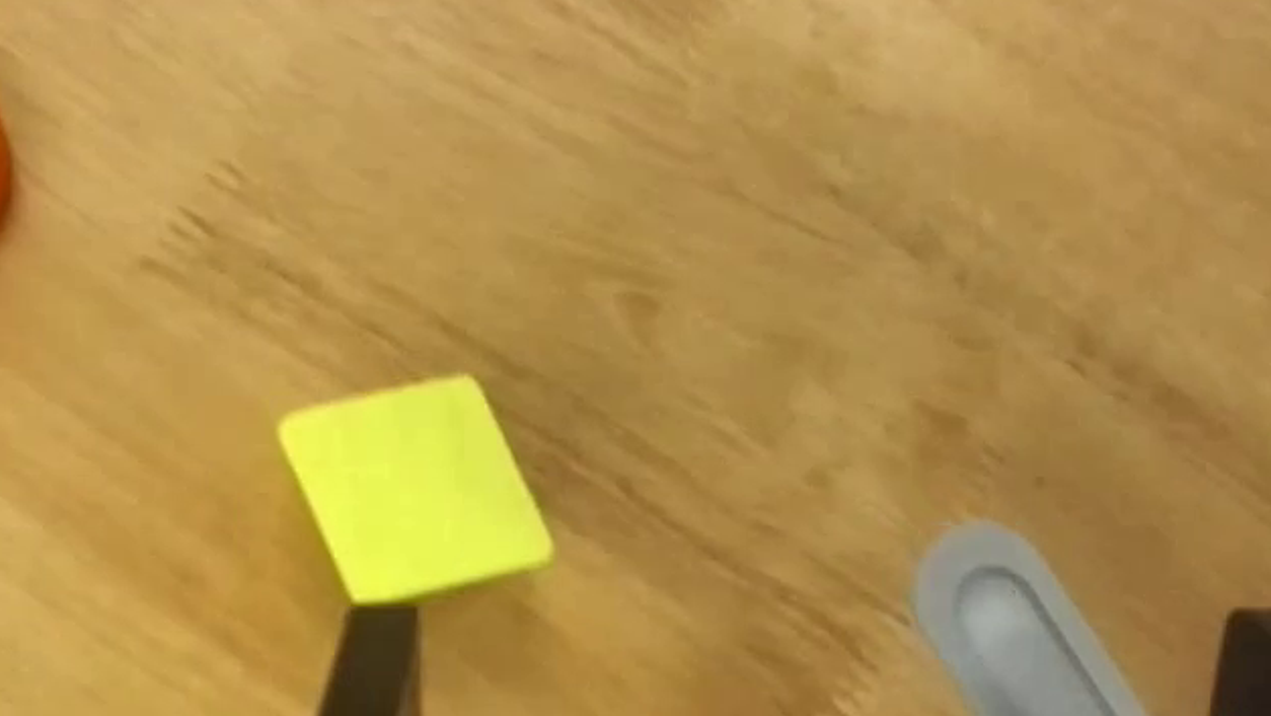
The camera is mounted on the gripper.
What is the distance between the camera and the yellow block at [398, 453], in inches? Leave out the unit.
8.1
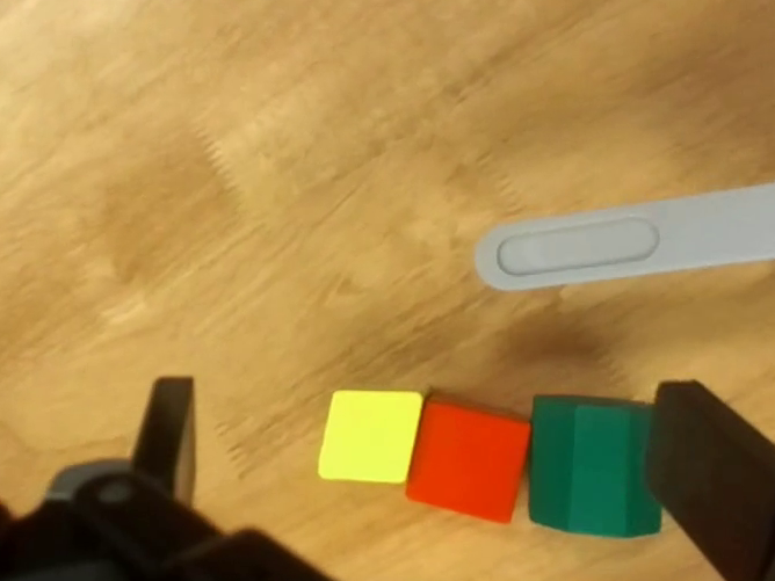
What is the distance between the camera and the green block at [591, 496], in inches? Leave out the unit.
9.7
